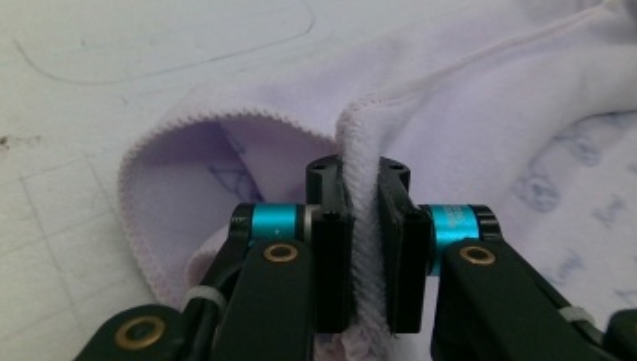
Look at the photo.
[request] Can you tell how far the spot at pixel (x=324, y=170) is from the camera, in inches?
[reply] 3.8 in
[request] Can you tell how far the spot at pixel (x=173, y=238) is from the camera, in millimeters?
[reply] 105 mm
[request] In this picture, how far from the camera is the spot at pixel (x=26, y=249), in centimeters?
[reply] 11.5 cm
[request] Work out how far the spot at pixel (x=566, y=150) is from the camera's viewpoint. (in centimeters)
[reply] 20.6 cm
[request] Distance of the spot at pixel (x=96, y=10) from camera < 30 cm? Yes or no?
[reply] yes
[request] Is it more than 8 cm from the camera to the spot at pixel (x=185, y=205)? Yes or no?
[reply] yes
